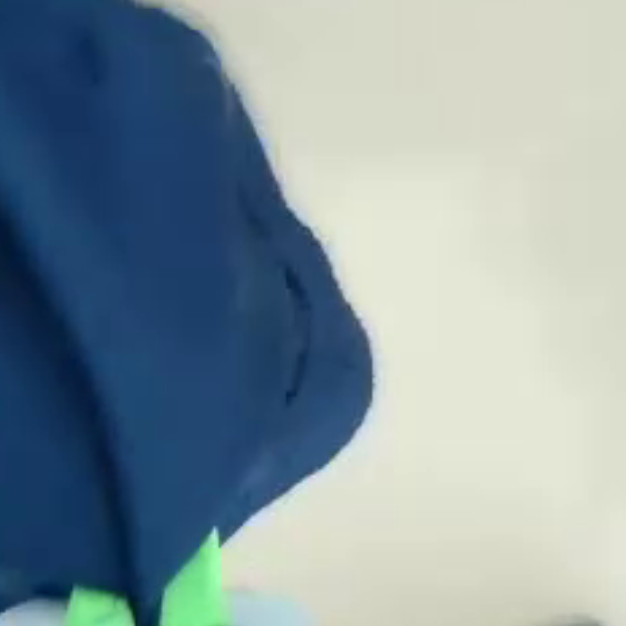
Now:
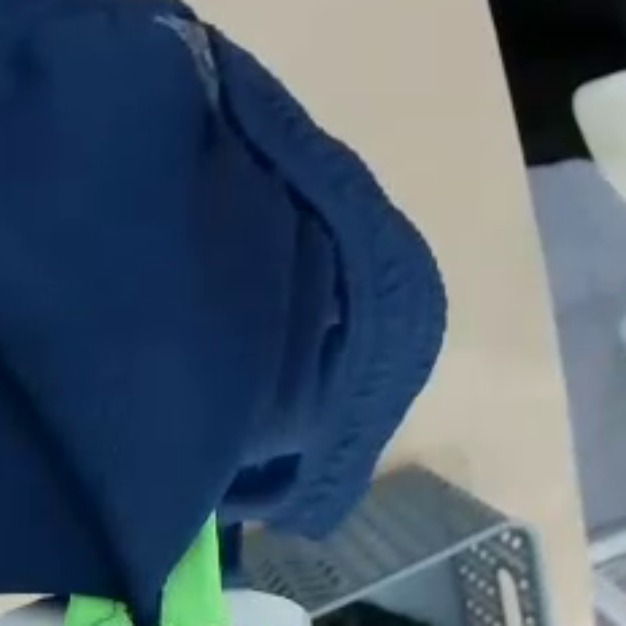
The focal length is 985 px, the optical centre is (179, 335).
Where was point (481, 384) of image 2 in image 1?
out of view
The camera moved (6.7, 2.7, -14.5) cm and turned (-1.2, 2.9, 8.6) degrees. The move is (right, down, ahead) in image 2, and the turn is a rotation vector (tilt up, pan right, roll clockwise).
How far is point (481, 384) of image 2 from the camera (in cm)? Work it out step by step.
Match in image 1: out of view, so can't triangulate
Depth by eye ≈ 69.3 cm
